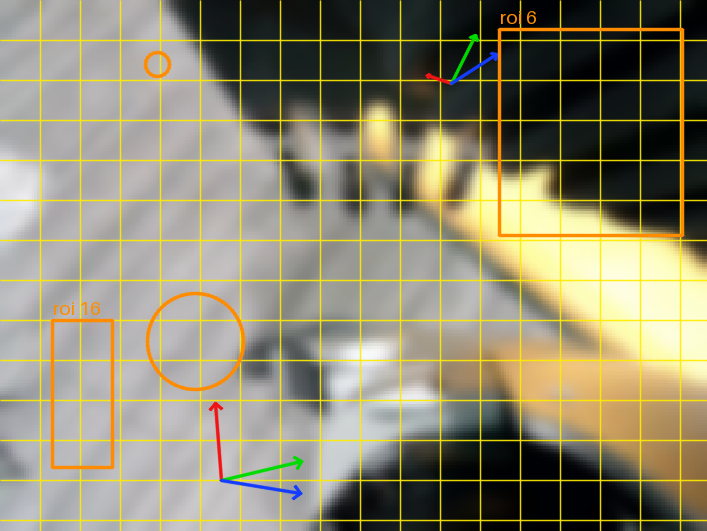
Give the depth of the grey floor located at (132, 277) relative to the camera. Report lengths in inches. 19.4 inches.
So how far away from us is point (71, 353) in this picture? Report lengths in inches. 18.3 inches.
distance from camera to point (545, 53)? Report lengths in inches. 2.1 inches.
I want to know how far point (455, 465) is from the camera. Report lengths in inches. 4.8 inches.
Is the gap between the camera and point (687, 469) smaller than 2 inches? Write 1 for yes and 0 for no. 0
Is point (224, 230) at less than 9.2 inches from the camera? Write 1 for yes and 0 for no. 0
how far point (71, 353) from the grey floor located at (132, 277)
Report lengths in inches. 5.1 inches.
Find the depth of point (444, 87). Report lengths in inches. 2.6 inches.
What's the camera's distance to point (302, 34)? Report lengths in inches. 2.7 inches.
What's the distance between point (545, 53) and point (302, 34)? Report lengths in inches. 1.8 inches.
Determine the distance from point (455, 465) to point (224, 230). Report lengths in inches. 19.3 inches.
